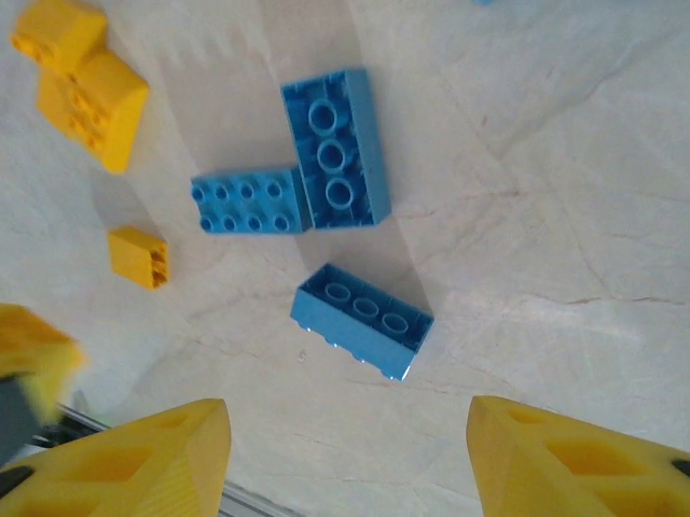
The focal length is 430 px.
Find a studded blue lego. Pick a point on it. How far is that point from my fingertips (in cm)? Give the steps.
Where the fingertips would meet: pixel (346, 419), depth ≈ 9.3 cm
Studded blue lego: pixel (329, 108), depth ≈ 17.3 cm
Ahead = object depth − fingertip depth = 17.3 − 9.3 = 8.0 cm
Right of the fingertips ≈ -0.6 cm
Down from the fingertips ≈ -9.7 cm
Straight-line distance = √(ahead² + right² + down²) = √(8.0² + (-0.6)² + (-9.7)²) = 12.6 cm
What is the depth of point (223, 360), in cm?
30.2
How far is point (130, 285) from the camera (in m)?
0.316
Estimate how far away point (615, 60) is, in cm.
14.1
